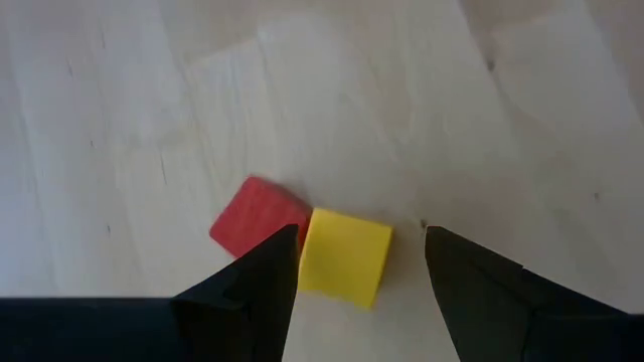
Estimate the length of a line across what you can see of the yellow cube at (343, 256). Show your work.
Actual size ≈ 2.9 cm
Edges: (333, 296), (354, 217)
Apparent size = √((354 − 333)² + (296 − 217)²) = 82 px
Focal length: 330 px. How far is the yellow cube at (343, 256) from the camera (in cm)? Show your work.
Depth = focal length × actual size ÷ apparent size = 330 × 2.9 ÷ 82 = 11.7 cm
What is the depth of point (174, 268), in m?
0.163
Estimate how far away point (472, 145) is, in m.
0.146
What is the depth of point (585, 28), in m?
0.143
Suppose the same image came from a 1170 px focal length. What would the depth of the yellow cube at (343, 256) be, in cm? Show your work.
Depth = focal length × actual size ÷ apparent size = 1170 × 2.9 ÷ 82 = 41.4 cm
